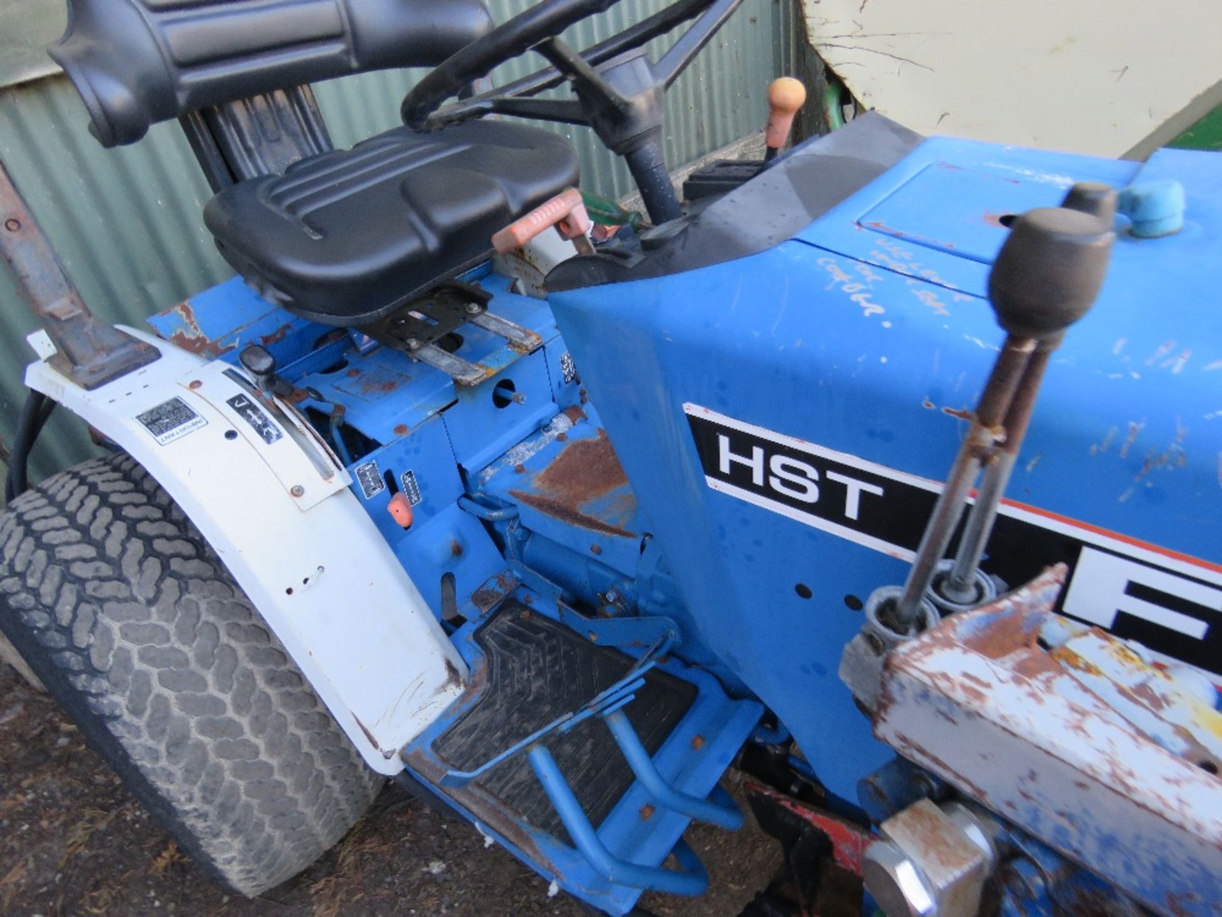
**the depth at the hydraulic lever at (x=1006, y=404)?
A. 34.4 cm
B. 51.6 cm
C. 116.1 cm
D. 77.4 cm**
D. 77.4 cm

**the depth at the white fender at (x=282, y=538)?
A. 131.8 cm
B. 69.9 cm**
A. 131.8 cm

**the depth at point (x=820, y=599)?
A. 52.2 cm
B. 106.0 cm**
B. 106.0 cm

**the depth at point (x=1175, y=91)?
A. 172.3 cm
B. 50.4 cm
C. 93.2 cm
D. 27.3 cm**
A. 172.3 cm

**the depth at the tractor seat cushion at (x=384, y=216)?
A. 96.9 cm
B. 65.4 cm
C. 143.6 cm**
C. 143.6 cm

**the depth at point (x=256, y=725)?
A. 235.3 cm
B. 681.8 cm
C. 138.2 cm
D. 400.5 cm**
C. 138.2 cm

